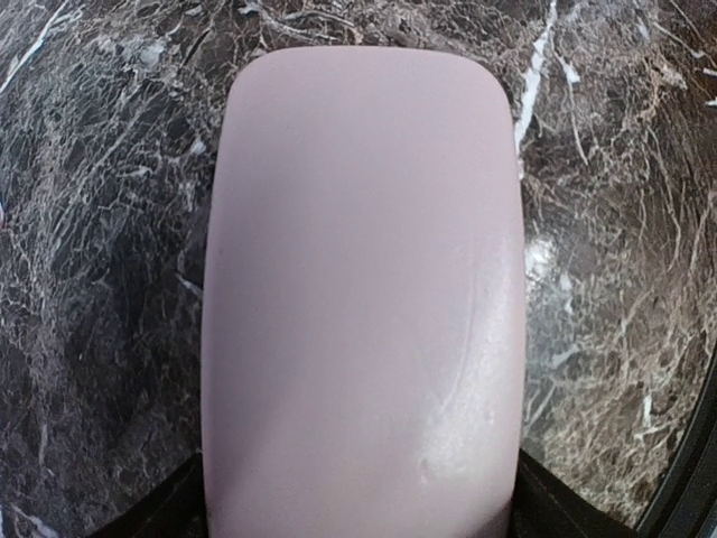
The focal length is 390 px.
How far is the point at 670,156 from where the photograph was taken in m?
0.109

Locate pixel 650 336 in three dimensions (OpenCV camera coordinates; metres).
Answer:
(0.102, 0.022, 0.101)

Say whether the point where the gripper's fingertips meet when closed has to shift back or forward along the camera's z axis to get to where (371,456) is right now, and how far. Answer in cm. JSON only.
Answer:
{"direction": "back", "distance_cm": 2.4}

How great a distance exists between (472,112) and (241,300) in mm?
65

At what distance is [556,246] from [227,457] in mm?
105

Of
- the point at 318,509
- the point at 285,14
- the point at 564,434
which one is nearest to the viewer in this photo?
the point at 318,509

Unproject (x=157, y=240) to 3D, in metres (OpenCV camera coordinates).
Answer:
(-0.059, -0.009, 0.108)

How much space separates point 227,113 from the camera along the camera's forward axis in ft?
0.265

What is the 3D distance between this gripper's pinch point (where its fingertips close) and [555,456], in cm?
6.1

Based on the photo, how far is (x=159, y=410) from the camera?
0.102m

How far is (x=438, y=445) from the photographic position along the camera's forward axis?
7.0 cm

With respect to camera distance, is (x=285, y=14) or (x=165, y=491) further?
(x=285, y=14)

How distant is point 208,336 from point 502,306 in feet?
0.196

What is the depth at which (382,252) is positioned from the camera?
2.93 inches

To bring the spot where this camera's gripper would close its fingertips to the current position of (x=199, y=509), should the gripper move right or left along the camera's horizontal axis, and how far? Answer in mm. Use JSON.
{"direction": "left", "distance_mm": 41}

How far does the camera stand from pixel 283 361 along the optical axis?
2.80 inches

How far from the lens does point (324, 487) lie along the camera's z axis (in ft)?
0.222

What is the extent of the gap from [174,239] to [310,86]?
61 millimetres

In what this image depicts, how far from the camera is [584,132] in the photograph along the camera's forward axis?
110 mm

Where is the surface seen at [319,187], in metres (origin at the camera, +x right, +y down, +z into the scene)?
(-0.006, -0.017, 0.076)

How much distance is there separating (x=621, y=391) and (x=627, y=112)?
0.102 m

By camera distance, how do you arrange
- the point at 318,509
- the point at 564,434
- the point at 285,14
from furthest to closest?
1. the point at 285,14
2. the point at 564,434
3. the point at 318,509

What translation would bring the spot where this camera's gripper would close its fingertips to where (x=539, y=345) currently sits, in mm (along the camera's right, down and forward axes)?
(53, -32, 9)

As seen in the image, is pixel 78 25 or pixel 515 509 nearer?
pixel 515 509

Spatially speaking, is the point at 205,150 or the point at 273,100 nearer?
the point at 273,100

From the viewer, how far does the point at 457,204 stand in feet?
0.251
